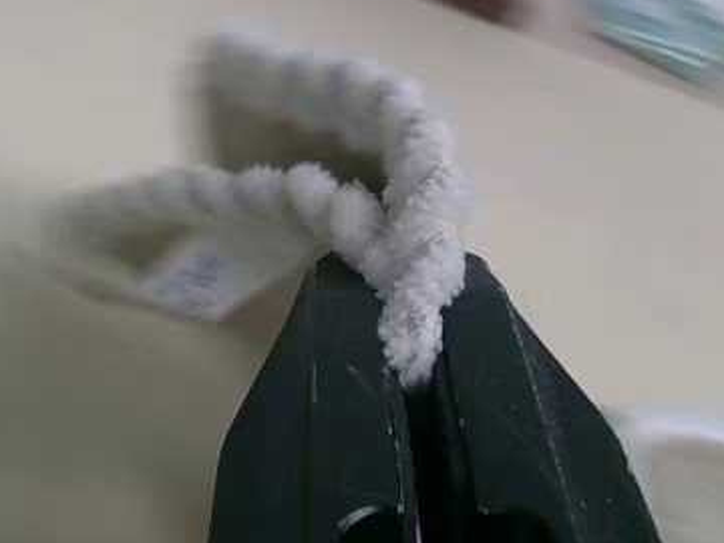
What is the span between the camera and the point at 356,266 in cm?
8.0

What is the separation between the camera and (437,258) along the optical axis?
0.252 feet

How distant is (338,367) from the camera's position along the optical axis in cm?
6.8

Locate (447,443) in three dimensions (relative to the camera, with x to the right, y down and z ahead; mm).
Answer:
(7, 14, 65)

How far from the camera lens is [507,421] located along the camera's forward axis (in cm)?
6.5

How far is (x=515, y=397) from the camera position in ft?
0.220

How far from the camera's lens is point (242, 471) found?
0.202 ft

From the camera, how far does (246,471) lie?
2.42 inches

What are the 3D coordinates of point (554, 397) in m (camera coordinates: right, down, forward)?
(0.016, 0.010, 0.068)

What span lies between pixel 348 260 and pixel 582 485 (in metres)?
0.031

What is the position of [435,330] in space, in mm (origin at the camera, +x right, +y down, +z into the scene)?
(6, 5, 72)

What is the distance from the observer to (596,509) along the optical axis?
0.205 feet

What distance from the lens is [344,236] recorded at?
0.273ft
